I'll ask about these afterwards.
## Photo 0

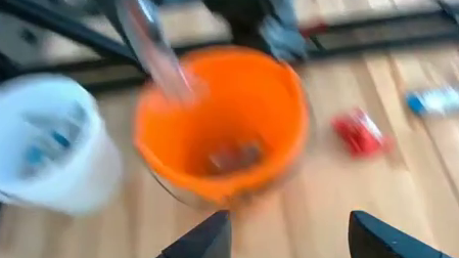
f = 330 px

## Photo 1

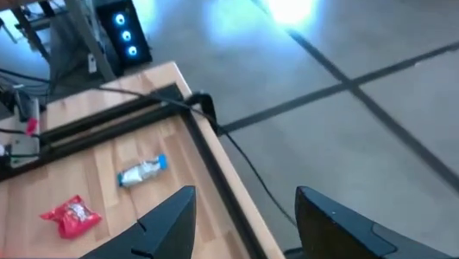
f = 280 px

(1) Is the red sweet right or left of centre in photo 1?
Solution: left
